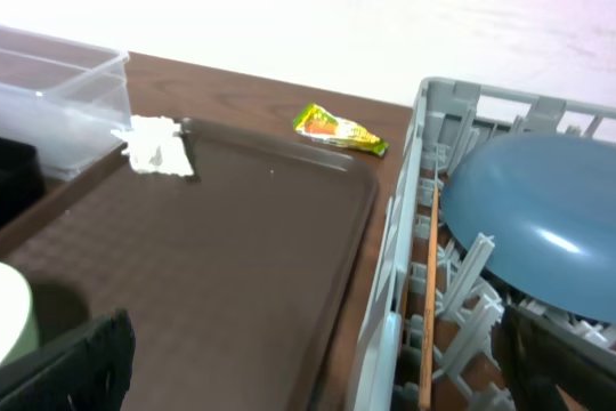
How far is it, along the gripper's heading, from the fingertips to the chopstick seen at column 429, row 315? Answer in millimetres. About 144 millimetres along the axis.
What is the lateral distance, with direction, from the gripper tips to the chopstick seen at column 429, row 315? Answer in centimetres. Probably 8.9 centimetres right.
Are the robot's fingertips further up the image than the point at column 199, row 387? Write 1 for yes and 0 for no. 1.
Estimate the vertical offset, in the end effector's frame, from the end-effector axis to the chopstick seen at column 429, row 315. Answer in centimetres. Move the gripper 11.8 centimetres down.
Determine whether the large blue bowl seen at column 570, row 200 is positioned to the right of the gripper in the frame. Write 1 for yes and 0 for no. 1
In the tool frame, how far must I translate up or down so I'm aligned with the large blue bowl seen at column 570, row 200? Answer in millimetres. Move 37 millimetres down.
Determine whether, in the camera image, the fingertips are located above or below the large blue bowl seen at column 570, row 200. In the camera image, the fingertips are below the large blue bowl seen at column 570, row 200.
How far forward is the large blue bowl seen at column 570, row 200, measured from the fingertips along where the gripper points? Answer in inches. Close to 6.8 inches.
